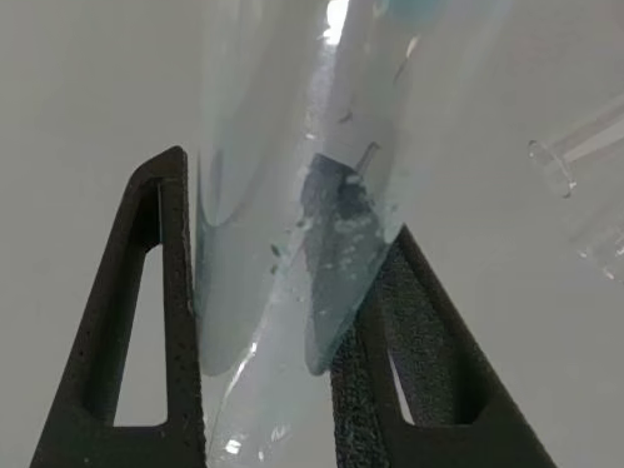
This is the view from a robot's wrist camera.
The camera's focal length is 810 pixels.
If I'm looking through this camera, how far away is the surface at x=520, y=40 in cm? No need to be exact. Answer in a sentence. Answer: The depth is 36cm.
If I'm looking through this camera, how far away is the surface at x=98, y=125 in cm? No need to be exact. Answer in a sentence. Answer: The depth is 35cm.
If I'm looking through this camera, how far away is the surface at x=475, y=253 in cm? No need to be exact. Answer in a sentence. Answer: The depth is 37cm.
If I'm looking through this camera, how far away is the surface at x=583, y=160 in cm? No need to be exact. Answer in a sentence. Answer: The depth is 37cm.
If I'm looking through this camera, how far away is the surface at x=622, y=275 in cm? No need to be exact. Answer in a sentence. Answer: The depth is 38cm.
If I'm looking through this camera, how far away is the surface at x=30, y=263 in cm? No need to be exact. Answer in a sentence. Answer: The depth is 36cm.
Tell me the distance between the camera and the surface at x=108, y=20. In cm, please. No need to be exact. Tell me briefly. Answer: 35cm.
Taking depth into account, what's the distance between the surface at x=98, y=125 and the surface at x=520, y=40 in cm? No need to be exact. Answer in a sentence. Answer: The distance is about 19cm.
